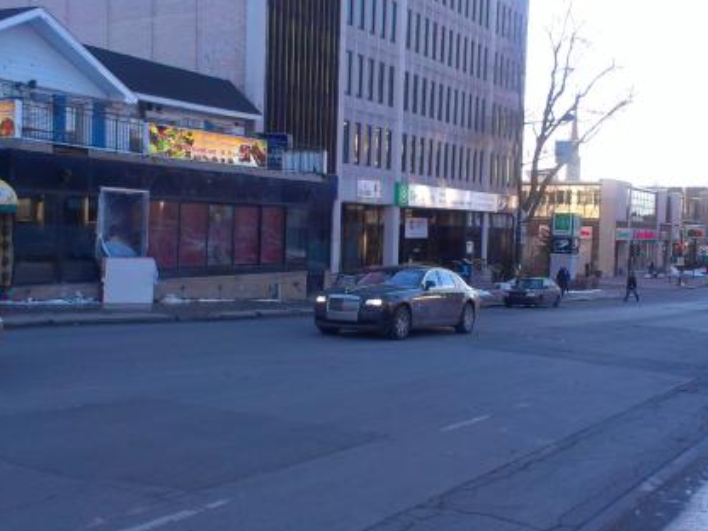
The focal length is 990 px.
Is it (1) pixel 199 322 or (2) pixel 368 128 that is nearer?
(1) pixel 199 322

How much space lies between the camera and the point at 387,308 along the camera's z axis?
19.4m

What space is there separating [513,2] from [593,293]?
70.7 ft

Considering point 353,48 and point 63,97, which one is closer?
point 63,97

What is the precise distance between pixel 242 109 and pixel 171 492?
105 ft

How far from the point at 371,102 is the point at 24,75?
22.3 m

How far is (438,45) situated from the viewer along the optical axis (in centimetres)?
5454

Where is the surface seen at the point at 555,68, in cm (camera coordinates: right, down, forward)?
(1131, -1102, 5519)

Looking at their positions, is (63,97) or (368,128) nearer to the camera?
(63,97)

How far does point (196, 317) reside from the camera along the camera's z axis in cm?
2416

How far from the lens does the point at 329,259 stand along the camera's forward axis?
42.4m

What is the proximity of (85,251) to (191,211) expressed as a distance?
4.29m

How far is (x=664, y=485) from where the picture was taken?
27.2ft

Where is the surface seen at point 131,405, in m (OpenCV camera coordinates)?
(-2.39, 1.52, 10.76)

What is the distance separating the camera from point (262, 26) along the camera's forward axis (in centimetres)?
4007

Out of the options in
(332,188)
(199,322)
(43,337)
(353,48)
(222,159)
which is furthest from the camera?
(353,48)

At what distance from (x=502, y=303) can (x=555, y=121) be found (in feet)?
57.9

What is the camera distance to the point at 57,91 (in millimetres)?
29485

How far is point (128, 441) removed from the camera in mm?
8924

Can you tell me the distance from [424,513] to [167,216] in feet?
74.6

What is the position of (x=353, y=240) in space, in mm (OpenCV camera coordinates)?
(-34, -1220, 48987)

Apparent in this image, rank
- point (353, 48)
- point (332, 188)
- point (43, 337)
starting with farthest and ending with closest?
point (353, 48) > point (332, 188) > point (43, 337)

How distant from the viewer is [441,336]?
70.0 feet
